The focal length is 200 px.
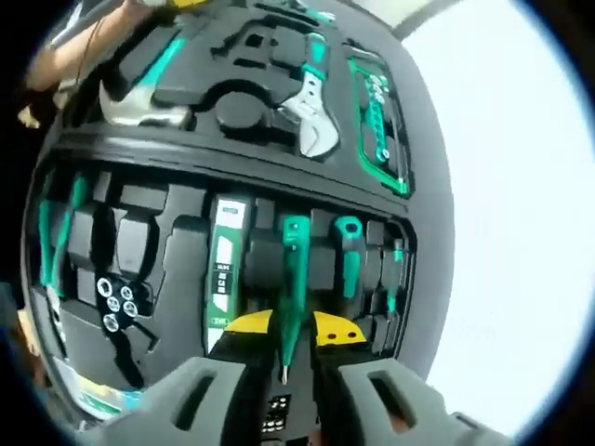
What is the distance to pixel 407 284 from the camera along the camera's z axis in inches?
6.92

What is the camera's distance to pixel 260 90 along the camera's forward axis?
13.0cm

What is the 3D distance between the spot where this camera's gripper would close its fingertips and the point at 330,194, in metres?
0.078

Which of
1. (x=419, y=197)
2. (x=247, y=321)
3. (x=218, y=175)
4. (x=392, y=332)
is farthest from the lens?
(x=419, y=197)

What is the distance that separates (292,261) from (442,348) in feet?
1.410

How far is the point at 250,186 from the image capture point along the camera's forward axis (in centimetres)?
12.3

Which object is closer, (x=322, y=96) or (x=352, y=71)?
(x=322, y=96)

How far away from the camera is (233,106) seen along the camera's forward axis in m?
0.121

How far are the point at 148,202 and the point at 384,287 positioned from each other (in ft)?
0.700

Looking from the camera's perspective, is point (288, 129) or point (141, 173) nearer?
point (141, 173)

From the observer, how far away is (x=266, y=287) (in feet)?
0.389

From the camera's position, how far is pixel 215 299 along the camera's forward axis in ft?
0.344

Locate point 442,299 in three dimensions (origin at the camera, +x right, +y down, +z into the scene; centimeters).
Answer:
(25.6, 13.6, 25.3)

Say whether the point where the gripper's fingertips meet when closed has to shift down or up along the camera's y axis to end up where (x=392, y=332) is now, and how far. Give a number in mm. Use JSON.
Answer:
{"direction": "down", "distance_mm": 63}

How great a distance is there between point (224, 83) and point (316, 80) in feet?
0.294

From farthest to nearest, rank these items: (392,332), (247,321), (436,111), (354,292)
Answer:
(436,111) → (392,332) → (354,292) → (247,321)

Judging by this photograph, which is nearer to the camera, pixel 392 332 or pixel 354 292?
pixel 354 292

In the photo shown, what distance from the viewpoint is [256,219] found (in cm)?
13.6

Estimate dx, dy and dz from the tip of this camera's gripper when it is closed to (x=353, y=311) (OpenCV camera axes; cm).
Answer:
(3.5, 1.6, 1.3)

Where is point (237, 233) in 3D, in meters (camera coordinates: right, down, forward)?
(-0.035, 0.007, 0.116)

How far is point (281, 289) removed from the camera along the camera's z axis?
123mm

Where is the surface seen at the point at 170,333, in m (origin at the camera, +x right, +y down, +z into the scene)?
(-0.077, 0.068, 0.089)

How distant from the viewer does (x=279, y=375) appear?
114 mm

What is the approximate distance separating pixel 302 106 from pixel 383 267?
15.8cm

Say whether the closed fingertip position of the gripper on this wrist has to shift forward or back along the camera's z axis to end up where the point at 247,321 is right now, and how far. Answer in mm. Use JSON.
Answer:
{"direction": "back", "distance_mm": 40}

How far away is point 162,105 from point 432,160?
384 mm

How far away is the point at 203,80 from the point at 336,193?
137 millimetres
